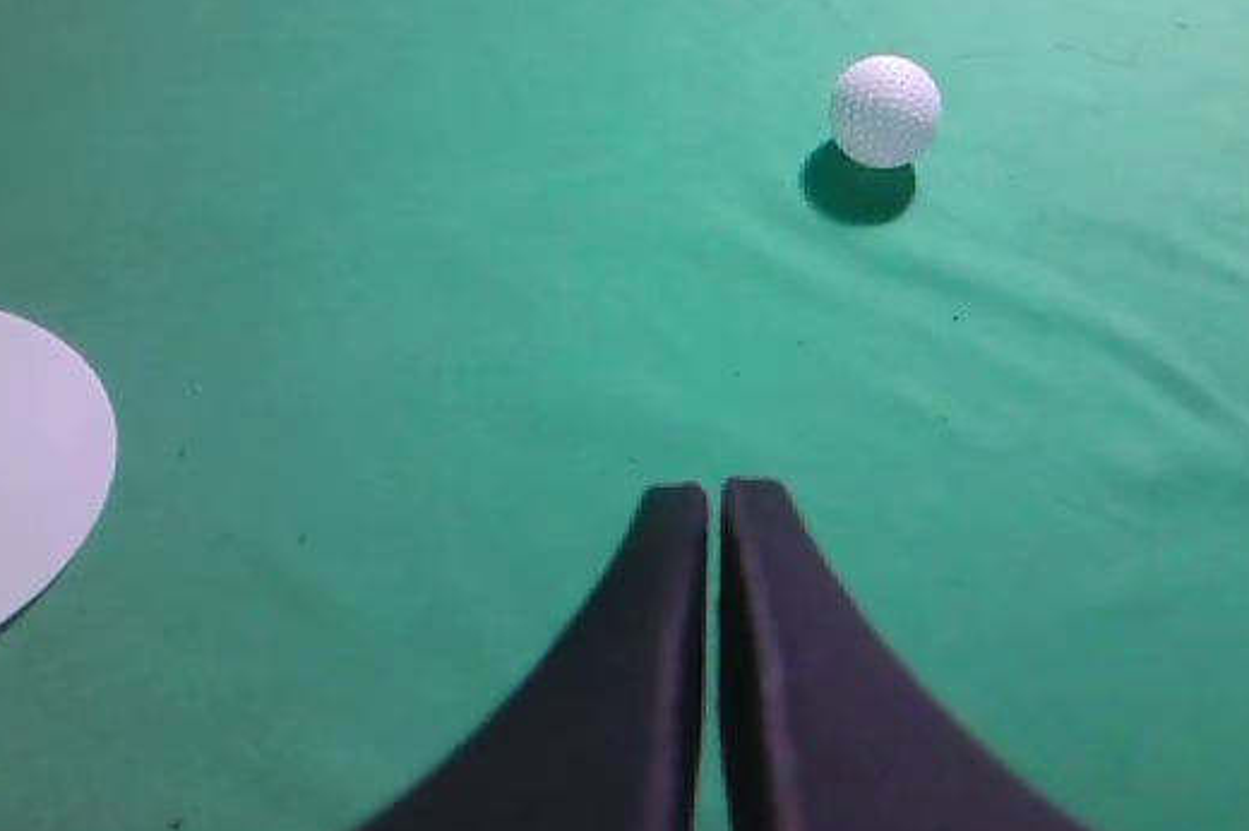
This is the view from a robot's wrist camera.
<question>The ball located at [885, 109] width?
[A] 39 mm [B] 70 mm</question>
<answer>A</answer>
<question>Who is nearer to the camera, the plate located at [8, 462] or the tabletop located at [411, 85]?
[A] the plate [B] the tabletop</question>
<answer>A</answer>
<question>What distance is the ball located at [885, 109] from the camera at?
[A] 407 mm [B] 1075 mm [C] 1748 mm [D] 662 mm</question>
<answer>A</answer>
